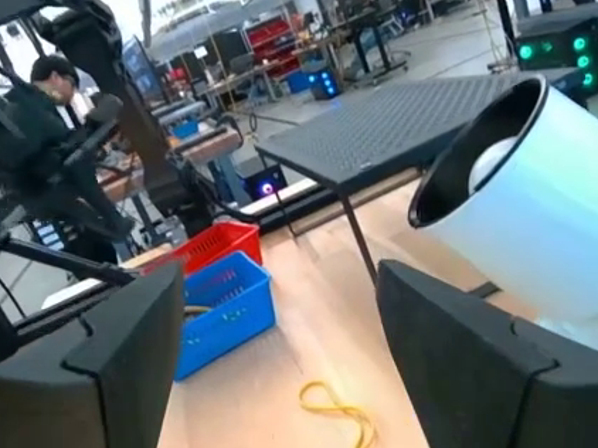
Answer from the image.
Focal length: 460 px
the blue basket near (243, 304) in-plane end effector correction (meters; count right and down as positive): [-0.01, 0.21]
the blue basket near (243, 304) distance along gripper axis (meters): 0.31
